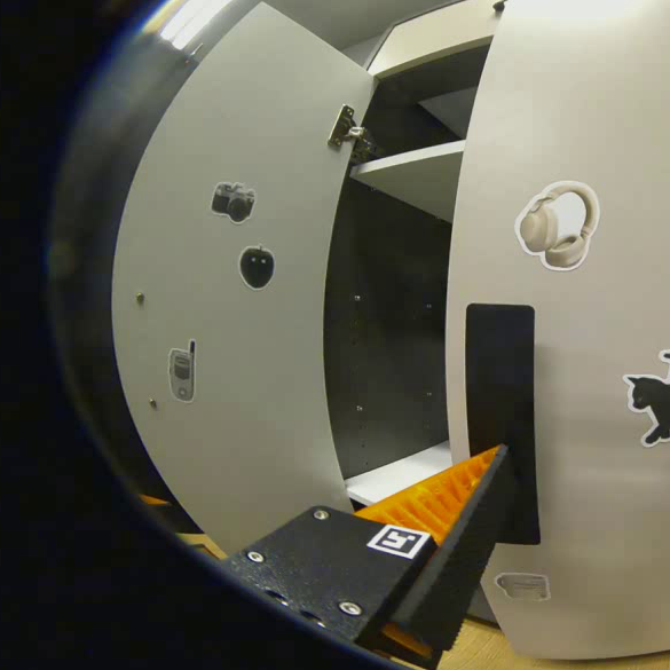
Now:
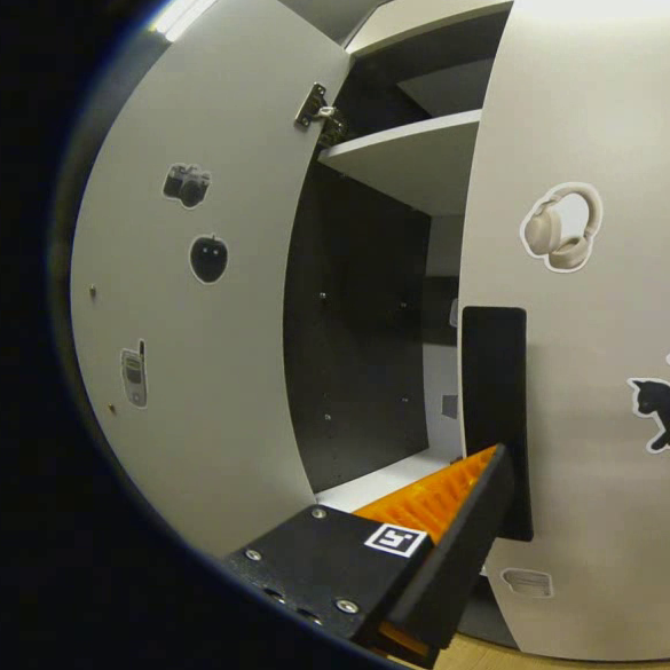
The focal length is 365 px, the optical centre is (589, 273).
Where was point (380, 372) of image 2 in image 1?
[408, 370]
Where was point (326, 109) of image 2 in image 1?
[356, 129]
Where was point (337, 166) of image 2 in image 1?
[368, 181]
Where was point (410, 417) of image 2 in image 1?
[433, 410]
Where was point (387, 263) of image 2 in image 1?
[415, 270]
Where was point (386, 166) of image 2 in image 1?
[415, 182]
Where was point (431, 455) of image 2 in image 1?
[449, 446]
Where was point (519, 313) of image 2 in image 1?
[526, 310]
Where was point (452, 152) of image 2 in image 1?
hidden
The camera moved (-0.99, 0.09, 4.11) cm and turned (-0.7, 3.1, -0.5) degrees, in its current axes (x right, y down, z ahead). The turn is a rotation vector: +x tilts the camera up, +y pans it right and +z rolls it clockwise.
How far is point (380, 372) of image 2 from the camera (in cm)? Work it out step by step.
Match in image 1: (408, 370)
Lens distortion: too large to triangulate
Depth: about 43.3 cm
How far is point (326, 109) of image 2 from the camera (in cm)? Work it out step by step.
Match in image 1: (356, 129)
Lens distortion: too large to triangulate
Depth: about 28.1 cm
